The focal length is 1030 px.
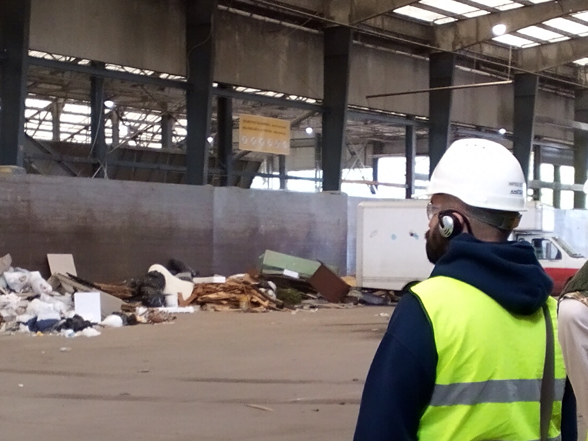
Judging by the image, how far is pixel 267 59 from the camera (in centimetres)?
2892

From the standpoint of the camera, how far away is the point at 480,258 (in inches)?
109

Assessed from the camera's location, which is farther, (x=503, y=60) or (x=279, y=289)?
(x=503, y=60)

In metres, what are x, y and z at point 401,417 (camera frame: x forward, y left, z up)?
(2.56, -0.27, -0.50)

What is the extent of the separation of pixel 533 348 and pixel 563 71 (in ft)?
115

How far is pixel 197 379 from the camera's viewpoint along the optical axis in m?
12.8

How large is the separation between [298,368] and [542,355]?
11166mm

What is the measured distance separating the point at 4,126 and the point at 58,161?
5.72 metres

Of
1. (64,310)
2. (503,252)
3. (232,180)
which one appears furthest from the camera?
(232,180)

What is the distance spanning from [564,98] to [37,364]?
93.5 ft

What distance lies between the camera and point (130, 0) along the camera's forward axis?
2589 centimetres

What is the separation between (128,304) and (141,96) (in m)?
13.7

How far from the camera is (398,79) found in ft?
106

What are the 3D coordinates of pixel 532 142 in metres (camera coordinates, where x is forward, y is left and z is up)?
(35.85, -8.38, 2.73)

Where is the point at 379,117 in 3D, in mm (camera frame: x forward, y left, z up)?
(32487, -2706, 3218)

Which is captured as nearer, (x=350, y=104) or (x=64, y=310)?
(x=64, y=310)

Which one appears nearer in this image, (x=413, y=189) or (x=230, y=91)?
(x=230, y=91)

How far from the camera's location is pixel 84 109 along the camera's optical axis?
123 feet

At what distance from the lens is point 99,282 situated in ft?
79.1

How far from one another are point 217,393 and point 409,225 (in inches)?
497

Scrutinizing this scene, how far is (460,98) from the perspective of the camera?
3429 centimetres

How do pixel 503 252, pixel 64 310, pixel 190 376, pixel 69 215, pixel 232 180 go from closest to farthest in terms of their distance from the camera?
pixel 503 252 → pixel 190 376 → pixel 64 310 → pixel 69 215 → pixel 232 180

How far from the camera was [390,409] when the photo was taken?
101 inches
